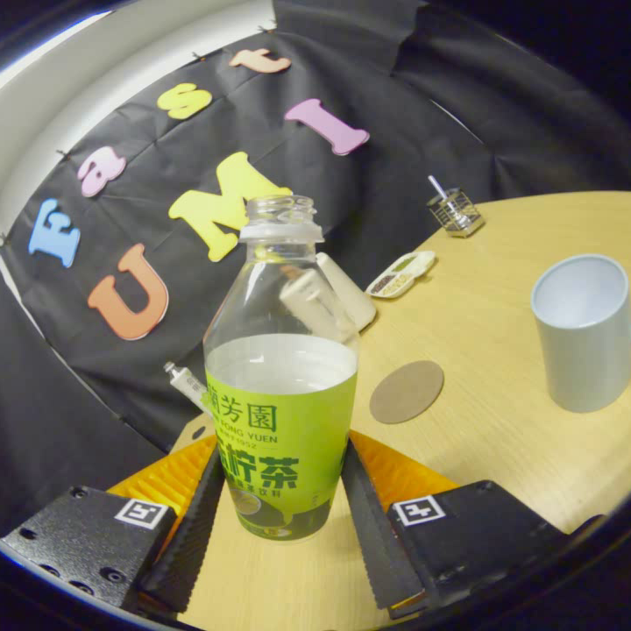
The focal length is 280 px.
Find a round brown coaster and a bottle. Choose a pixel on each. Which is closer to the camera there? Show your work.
Round brown coaster: pixel (407, 391), depth ≈ 29.1 cm
Bottle: pixel (283, 334), depth ≈ 8.8 cm
Depths: 8.8 < 29.1
Answer: bottle
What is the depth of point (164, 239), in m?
0.803
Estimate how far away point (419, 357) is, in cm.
33.0
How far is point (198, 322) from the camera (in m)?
0.833
